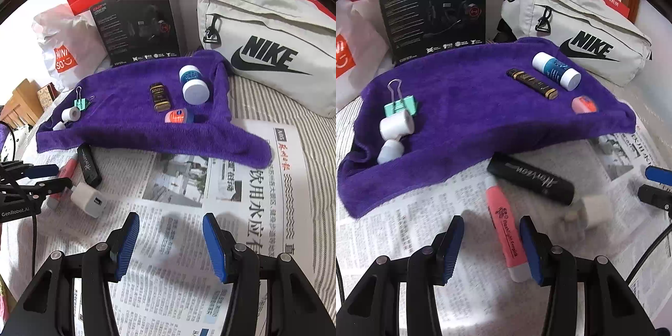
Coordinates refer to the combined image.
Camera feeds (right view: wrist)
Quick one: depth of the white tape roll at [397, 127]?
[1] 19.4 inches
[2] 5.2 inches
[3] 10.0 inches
[2] 5.2 inches
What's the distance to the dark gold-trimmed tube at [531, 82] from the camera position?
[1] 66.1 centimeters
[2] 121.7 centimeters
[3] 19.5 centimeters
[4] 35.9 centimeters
[3] 19.5 centimeters
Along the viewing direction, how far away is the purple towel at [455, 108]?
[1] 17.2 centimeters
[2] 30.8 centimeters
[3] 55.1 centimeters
[1] 17.2 centimeters
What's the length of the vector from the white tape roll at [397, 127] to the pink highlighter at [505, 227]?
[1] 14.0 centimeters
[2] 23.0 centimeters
[1] 14.0 centimeters
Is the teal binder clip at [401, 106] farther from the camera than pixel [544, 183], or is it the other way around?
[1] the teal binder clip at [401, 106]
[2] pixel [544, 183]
[1] the teal binder clip at [401, 106]
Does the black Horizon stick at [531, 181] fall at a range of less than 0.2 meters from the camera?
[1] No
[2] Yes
[2] Yes
